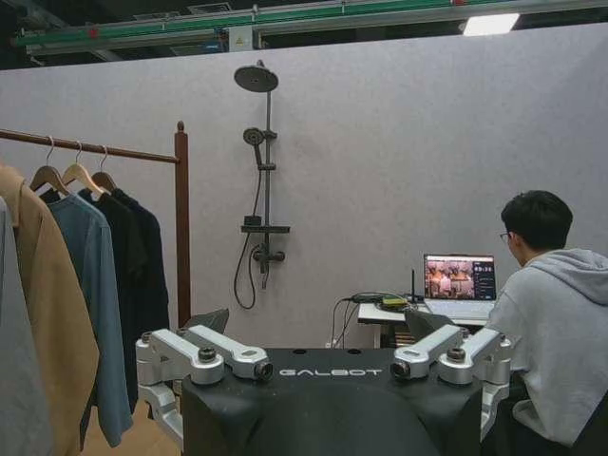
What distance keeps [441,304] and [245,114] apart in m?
1.554

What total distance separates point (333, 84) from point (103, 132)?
1.563 meters

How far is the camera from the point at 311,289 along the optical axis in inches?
88.28

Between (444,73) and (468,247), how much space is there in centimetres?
97.1

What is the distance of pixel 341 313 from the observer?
221.1cm

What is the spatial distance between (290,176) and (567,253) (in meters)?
1.469

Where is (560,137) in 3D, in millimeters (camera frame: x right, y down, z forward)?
(1370, -490, 1949)

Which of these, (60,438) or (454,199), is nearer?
(60,438)

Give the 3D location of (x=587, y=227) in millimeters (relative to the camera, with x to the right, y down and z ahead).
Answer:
(1508, -14, 1939)

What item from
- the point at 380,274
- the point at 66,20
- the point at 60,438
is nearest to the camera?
the point at 60,438

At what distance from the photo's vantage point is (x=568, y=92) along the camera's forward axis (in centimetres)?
193.5

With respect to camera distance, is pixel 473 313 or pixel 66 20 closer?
pixel 473 313

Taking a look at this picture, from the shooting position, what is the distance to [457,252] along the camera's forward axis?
207.1cm

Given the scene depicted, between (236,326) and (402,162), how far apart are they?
140.6 cm

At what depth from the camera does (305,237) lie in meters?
2.239

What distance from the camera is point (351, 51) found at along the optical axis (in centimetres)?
214.8

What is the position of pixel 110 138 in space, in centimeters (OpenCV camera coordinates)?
(-126.0, -61.5, 247.9)

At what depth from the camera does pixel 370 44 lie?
2.119 m

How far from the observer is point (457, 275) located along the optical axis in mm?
1886

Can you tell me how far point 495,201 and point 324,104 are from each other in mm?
1100

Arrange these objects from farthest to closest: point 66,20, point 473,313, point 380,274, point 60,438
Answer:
1. point 66,20
2. point 380,274
3. point 473,313
4. point 60,438

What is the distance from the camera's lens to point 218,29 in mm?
4038
